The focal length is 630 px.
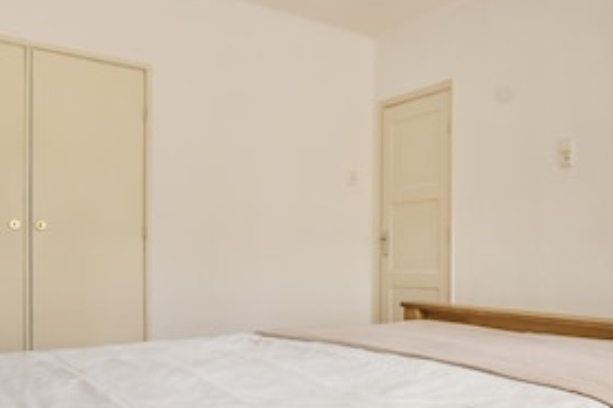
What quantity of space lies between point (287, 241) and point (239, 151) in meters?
0.64

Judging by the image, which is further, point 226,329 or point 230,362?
point 226,329

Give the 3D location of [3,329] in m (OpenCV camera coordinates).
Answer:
(-1.47, 0.65, 3.38)

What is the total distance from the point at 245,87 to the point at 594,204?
225 cm

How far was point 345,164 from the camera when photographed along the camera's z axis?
4.49 metres

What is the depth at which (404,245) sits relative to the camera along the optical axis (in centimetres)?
426

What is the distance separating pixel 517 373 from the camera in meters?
1.38

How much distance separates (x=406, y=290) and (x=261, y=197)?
1.13 meters

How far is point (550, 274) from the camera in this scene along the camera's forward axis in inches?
125

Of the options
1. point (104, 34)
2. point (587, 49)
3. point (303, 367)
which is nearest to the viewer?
point (303, 367)

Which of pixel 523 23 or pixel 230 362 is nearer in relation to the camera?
pixel 230 362

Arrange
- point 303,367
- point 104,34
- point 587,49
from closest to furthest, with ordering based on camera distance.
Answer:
1. point 303,367
2. point 587,49
3. point 104,34

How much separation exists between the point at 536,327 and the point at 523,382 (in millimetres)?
938

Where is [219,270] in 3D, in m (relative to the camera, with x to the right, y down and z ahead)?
(-0.51, 0.42, 3.97)

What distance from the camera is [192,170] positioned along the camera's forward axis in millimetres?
3941

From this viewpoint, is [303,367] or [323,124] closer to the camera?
[303,367]

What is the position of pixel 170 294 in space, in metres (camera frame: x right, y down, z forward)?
(-0.76, 0.54, 3.80)

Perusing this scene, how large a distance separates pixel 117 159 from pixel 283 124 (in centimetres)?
106

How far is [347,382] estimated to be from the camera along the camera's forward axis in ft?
4.82

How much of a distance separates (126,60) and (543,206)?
7.92 feet

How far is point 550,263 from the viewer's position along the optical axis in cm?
317

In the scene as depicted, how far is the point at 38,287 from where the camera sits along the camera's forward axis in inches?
137

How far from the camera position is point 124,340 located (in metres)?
3.63
